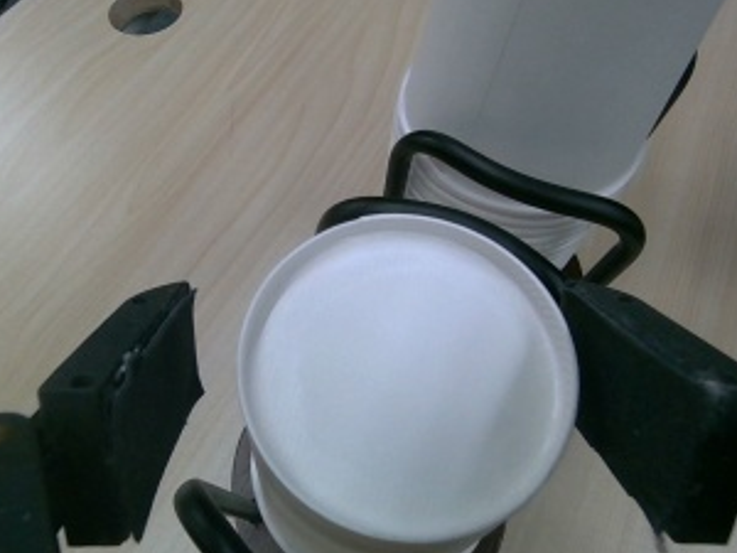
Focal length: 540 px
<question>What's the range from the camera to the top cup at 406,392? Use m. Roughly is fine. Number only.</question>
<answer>0.08</answer>
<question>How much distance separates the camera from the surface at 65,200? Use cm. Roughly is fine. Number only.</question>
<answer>27</answer>
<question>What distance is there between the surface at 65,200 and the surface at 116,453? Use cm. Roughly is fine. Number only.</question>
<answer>25</answer>
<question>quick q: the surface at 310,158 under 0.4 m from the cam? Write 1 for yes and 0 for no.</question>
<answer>1</answer>
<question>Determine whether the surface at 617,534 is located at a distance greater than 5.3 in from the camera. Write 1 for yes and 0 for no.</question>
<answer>1</answer>
